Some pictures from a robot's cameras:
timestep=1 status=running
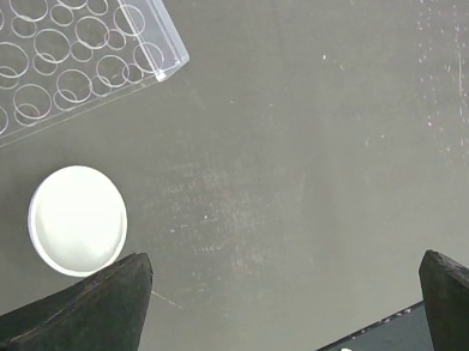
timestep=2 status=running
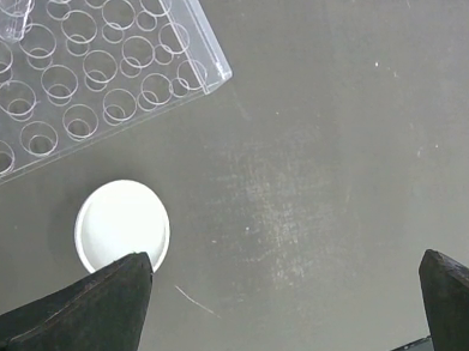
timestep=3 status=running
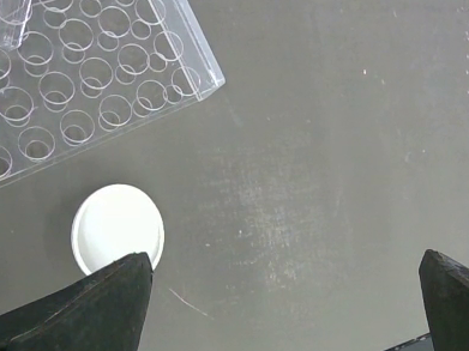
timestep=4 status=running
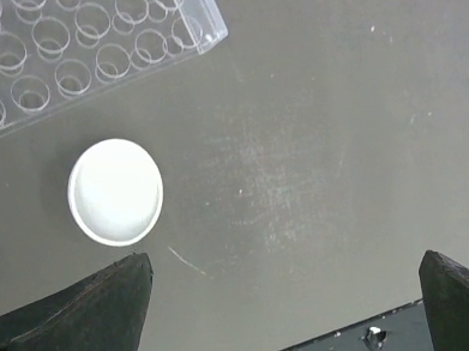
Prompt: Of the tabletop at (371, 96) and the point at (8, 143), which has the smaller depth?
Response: point at (8, 143)

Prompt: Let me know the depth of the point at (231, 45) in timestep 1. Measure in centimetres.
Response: 29.3

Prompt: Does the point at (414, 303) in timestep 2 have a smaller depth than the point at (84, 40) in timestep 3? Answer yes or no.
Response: No

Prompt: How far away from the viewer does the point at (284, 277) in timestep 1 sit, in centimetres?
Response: 29.2

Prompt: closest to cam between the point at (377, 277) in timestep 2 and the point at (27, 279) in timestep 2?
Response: point at (27, 279) in timestep 2

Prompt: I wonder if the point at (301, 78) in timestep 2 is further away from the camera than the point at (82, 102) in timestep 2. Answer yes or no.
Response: Yes

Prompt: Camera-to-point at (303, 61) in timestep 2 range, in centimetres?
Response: 29.3

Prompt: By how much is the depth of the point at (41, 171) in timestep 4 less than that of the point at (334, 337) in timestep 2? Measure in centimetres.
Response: 4.7

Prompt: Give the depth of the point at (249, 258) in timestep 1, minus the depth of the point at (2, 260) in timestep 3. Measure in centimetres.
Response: 4.7

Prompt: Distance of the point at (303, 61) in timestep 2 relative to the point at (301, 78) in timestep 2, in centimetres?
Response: 1.1

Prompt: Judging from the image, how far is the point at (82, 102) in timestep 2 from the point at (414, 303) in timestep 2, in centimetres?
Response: 24.3

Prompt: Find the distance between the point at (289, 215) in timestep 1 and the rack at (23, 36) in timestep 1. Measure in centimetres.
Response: 17.5

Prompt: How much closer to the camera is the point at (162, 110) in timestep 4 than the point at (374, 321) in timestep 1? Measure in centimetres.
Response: 6.1

